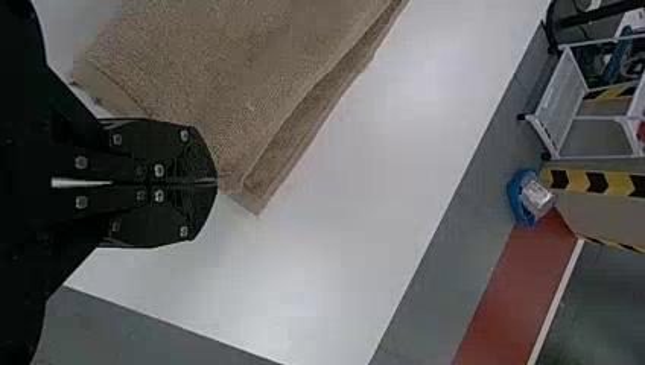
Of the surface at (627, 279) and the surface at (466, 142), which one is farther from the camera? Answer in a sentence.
My answer is the surface at (627, 279).
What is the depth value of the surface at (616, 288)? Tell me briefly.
Approximately 3.01 metres.
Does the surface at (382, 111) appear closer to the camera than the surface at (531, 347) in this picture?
yes
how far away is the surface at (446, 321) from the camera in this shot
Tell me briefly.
Looks like 1.76 metres.
